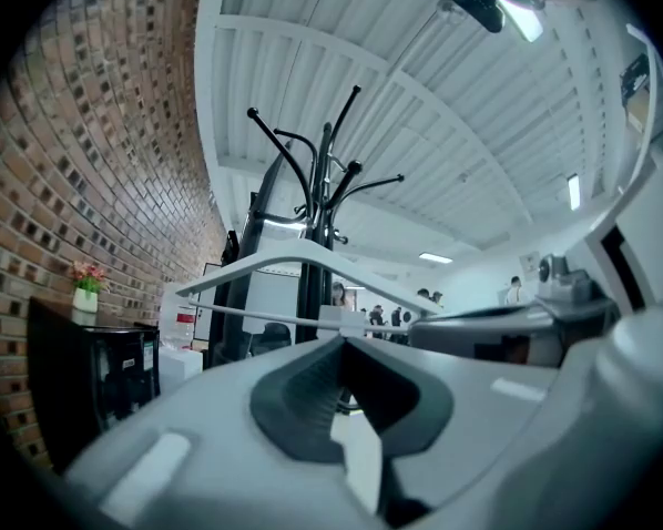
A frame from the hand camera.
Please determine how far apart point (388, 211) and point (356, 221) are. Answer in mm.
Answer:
Around 687mm
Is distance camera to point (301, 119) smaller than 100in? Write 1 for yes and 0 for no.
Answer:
1
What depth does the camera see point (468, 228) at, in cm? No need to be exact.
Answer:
Around 281cm
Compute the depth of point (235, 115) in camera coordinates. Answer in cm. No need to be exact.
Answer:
Around 114cm
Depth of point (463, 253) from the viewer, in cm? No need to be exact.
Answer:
Around 375cm
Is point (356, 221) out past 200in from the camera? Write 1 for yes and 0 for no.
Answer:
0
